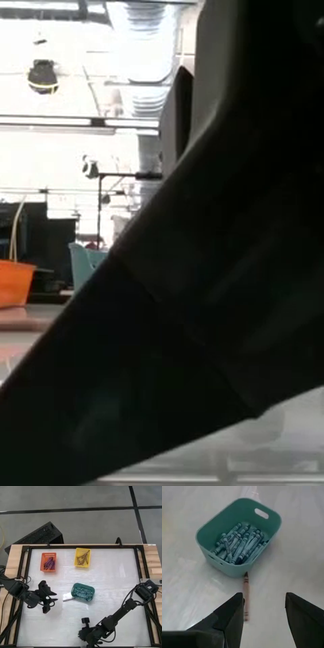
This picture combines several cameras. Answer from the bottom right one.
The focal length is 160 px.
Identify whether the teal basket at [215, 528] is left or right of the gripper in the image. Left.
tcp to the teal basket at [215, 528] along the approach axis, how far 20.9 centimetres.
